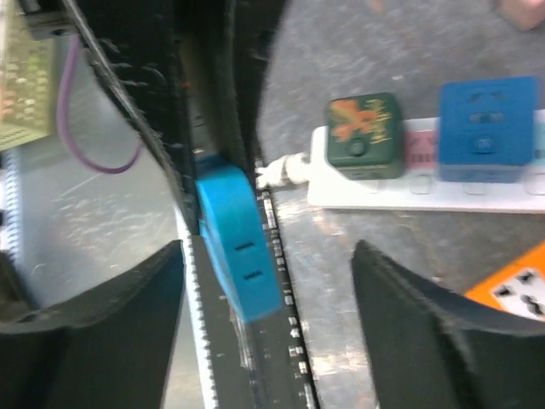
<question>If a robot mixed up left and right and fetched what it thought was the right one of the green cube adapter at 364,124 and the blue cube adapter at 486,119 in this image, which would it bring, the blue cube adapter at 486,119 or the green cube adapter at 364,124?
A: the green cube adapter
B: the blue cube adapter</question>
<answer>A: the green cube adapter</answer>
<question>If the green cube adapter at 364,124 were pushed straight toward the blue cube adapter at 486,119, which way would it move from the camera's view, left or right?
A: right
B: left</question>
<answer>A: right</answer>
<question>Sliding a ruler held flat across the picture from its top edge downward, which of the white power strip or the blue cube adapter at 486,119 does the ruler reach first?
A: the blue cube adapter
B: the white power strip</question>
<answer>A: the blue cube adapter</answer>
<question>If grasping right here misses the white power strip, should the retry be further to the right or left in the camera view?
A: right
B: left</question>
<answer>A: right</answer>
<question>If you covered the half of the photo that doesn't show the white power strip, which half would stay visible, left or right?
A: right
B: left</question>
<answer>A: right</answer>
